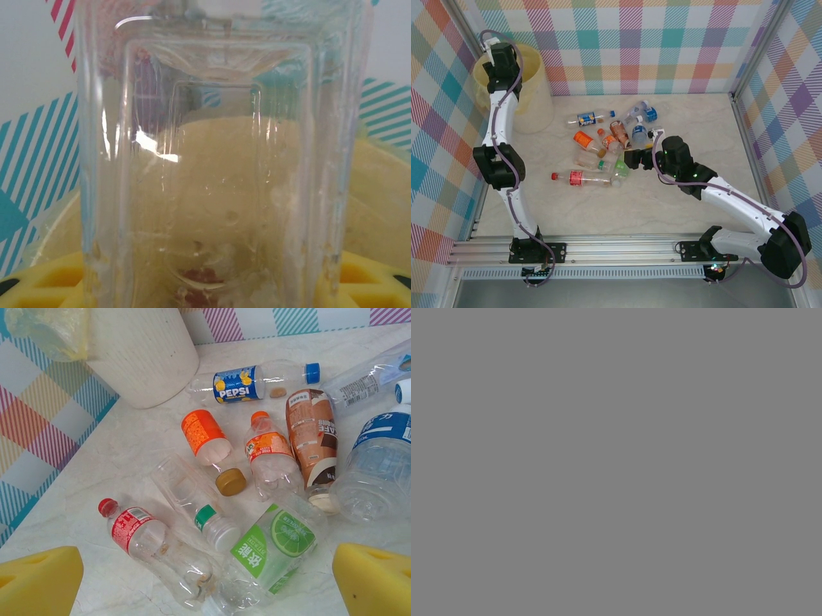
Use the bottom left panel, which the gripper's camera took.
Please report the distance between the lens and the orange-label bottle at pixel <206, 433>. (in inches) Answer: 15.0 in.
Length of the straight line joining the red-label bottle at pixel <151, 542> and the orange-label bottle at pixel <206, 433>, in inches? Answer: 6.8 in.
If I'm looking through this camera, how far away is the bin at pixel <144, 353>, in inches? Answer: 19.5 in.
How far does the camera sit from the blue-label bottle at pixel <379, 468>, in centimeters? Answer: 23.9 cm.
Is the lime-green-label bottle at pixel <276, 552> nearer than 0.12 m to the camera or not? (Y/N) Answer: N.
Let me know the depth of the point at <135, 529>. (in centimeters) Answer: 33.3 cm.
